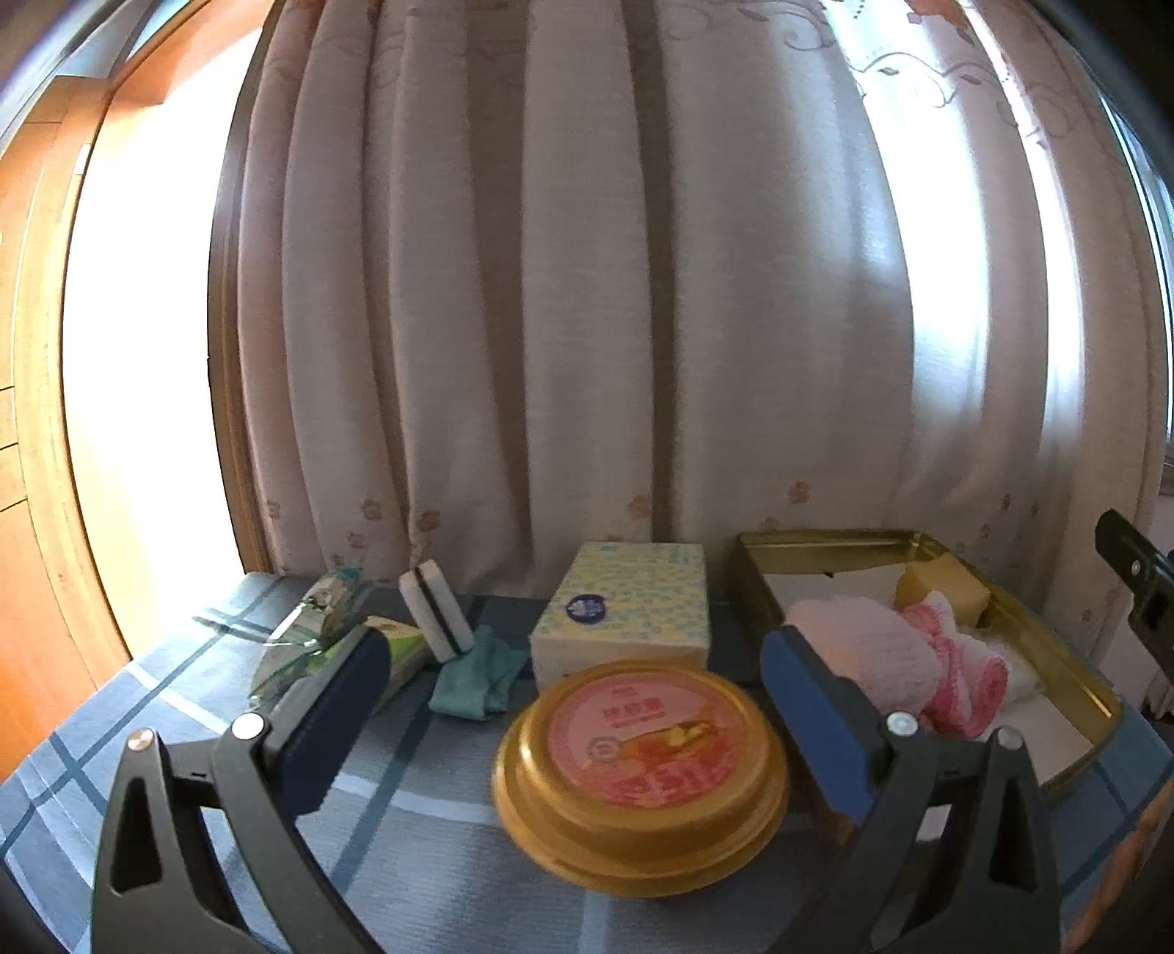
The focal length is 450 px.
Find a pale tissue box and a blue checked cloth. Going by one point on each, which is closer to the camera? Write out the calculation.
Pale tissue box: at (650, 588), depth ~ 25.9 cm
Blue checked cloth: at (405, 836), depth ~ 14.7 cm
Comparison: 14.7 < 25.9
Closer: blue checked cloth
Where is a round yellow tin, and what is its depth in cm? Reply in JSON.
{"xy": [642, 780], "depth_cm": 13.2}
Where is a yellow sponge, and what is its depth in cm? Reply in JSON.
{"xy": [943, 574], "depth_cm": 24.9}
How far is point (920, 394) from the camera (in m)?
0.27
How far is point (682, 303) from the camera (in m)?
0.27
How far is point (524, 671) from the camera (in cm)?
26.6
